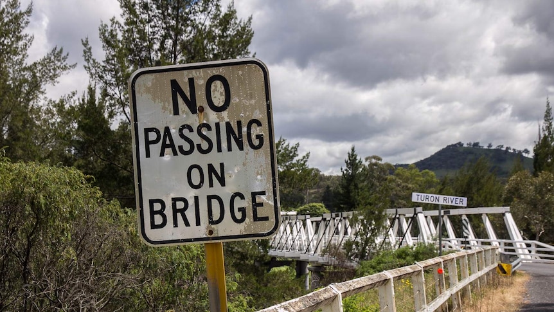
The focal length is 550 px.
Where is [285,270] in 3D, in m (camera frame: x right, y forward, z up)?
(0.37, 25.28, -5.30)

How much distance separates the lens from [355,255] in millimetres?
22688

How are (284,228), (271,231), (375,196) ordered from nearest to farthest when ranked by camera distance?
(271,231) → (375,196) → (284,228)

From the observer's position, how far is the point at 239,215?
2.32 m

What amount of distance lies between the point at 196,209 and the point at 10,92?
23001mm

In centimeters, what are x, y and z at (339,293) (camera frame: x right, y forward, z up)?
(44, 383, -96)

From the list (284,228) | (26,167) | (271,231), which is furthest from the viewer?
(284,228)

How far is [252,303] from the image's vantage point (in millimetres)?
17797

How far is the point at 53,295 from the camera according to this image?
361 inches

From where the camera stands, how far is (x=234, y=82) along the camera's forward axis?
241 centimetres

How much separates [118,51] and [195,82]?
18590 mm

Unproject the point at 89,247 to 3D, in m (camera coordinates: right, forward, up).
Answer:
(-3.43, 9.95, -1.68)

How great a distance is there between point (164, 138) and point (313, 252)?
1123 inches

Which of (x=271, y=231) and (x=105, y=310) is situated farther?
(x=105, y=310)

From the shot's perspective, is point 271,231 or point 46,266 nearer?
point 271,231

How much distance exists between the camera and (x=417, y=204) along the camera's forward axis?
54.5m

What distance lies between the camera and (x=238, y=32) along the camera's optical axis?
22.8 meters

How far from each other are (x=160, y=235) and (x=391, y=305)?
3.52m

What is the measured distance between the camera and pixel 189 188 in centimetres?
232

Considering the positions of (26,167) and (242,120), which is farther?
(26,167)

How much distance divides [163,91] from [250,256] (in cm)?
1947

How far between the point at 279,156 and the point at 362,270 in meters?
6.51

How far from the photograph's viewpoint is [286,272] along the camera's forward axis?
2361 cm
